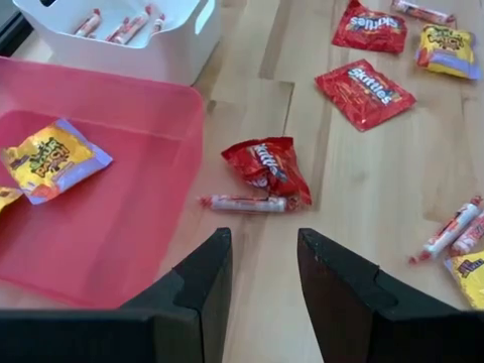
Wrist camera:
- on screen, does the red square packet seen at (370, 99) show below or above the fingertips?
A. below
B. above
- B. above
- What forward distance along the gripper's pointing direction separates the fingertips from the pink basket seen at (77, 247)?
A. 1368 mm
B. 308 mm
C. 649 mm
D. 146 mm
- D. 146 mm
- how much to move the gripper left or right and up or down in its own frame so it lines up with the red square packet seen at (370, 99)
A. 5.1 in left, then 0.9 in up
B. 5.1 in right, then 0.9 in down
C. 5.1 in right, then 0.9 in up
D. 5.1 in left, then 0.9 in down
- C. 5.1 in right, then 0.9 in up
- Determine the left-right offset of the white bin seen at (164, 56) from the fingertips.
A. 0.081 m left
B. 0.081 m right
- A. 0.081 m left
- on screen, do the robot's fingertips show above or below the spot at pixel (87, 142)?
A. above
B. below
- B. below
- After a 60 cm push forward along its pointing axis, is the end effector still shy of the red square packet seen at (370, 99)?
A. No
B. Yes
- A. No
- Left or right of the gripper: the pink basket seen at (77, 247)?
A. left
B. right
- A. left
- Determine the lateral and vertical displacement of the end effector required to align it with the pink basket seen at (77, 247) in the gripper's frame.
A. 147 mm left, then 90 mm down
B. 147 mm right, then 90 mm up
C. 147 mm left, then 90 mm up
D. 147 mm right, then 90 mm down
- A. 147 mm left, then 90 mm down
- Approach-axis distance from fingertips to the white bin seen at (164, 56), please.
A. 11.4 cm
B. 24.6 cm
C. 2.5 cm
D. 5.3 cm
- B. 24.6 cm
